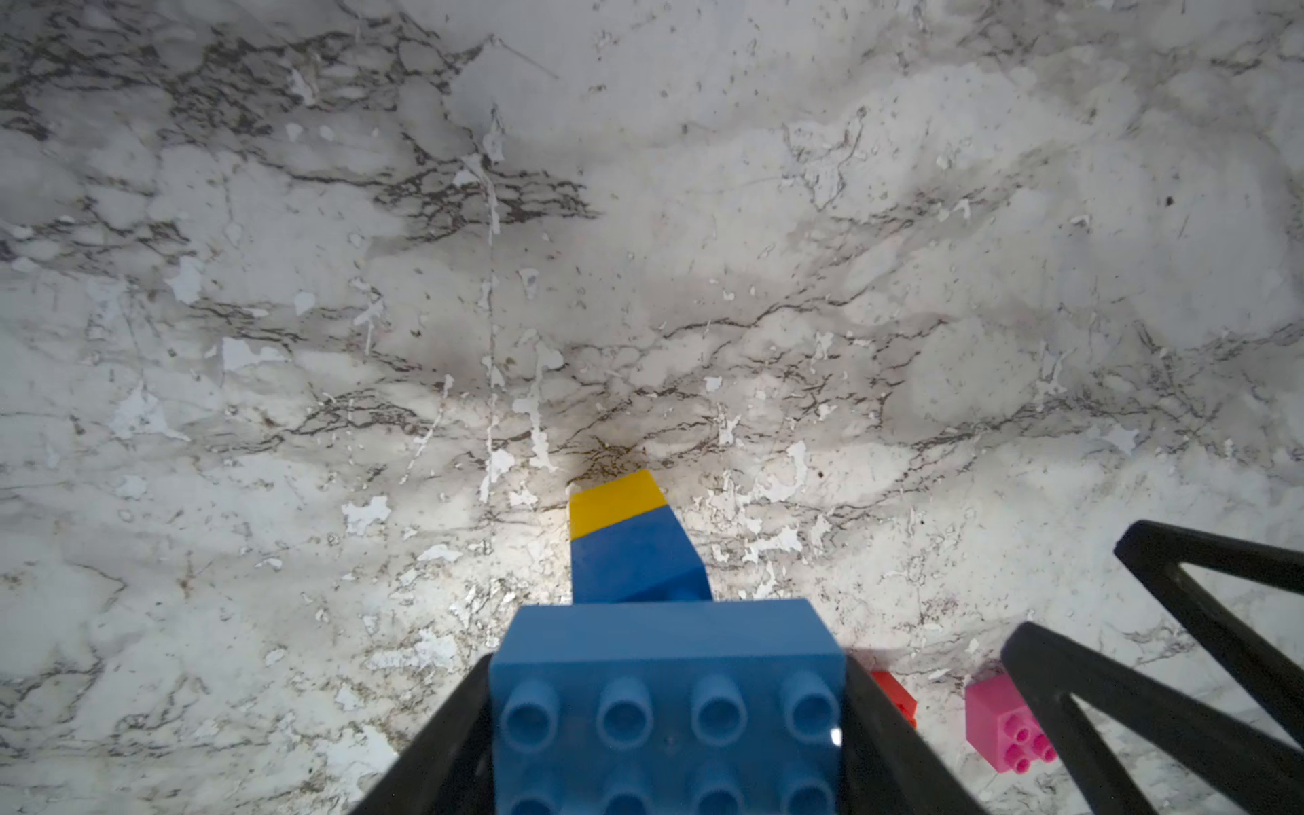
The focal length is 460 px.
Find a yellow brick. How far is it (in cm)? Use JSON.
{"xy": [614, 498], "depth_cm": 15.5}
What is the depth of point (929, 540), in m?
0.215
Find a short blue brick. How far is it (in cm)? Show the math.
Position in the image: (632, 558)
Opposite edges: (572, 556), (696, 552)
Apparent size = sqrt((696 - 572)^2 + (556 - 552)^2) = 124 px
Actual size: about 3.4 cm
Depth = focal length * actual size / apparent size = 460 * 3.4 / 124 = 12.6 cm
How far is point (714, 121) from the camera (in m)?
0.164
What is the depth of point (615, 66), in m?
0.153
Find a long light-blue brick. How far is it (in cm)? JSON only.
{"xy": [667, 705], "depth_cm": 7.0}
